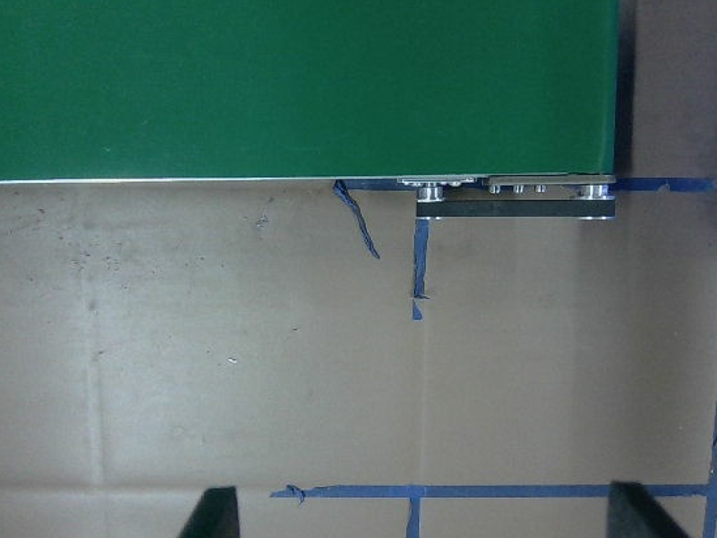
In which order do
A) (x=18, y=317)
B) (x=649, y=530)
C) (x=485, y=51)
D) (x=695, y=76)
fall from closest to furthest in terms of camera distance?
(x=649, y=530), (x=485, y=51), (x=695, y=76), (x=18, y=317)

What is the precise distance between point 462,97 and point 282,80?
109mm

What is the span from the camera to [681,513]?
47.3cm

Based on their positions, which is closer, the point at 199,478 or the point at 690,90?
the point at 690,90

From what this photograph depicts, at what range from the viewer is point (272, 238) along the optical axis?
451 millimetres

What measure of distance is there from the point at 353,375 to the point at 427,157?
7.13 inches

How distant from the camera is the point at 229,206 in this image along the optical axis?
0.45m

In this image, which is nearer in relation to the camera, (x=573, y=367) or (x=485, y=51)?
(x=485, y=51)

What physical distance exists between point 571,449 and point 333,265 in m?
0.23

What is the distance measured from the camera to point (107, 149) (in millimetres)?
374

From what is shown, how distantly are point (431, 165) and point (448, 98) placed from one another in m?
0.04

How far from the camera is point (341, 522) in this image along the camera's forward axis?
477mm

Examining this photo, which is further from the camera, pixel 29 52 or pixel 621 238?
pixel 621 238

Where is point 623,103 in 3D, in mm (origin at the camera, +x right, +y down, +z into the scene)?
(191, -119, 435)

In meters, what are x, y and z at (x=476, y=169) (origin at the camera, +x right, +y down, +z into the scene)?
(0.072, -0.061, 0.371)

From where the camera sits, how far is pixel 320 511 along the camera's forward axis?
47.6cm

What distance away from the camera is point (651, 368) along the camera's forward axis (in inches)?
18.07

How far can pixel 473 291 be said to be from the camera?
0.45 meters

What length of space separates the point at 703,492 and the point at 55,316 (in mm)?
520

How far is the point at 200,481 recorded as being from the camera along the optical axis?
0.47 m

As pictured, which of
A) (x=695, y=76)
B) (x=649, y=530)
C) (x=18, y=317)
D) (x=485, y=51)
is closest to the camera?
(x=649, y=530)

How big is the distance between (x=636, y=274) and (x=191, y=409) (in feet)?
1.16

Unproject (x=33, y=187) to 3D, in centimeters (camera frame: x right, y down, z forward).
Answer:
(-23.6, -5.9, 44.8)
